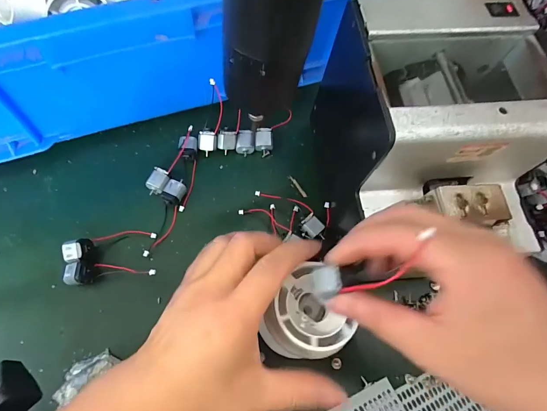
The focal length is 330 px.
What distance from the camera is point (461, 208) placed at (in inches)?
8.98

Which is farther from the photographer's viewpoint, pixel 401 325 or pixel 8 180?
pixel 8 180

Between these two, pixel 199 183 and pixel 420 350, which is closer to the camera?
pixel 420 350

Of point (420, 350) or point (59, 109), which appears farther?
point (59, 109)

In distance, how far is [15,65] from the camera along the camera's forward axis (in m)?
0.223

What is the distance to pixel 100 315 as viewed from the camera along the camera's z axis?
0.887 feet

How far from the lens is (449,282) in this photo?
144 millimetres

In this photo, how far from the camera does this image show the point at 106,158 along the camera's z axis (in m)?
0.330

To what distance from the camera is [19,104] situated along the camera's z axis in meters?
0.265

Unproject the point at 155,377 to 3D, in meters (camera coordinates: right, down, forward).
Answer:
(-0.066, 0.094, 0.173)

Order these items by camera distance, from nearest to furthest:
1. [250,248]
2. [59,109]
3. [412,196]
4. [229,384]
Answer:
[229,384] < [250,248] < [412,196] < [59,109]

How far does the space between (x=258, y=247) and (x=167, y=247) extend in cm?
13.4

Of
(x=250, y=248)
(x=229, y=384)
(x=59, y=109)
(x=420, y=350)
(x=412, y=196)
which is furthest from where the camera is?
(x=59, y=109)

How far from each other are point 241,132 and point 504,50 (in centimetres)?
22.3

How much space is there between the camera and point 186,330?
183mm

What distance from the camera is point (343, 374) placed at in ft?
0.893

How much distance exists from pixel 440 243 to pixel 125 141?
313 mm

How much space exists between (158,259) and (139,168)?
10.1 cm

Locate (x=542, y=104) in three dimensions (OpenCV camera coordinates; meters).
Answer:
(0.161, -0.061, 0.215)

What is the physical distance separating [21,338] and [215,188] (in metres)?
0.213

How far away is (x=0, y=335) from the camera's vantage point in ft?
0.836

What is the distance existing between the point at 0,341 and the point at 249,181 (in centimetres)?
26.2

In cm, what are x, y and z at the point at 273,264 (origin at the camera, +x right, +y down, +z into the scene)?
(-0.1, 3.3, 18.5)
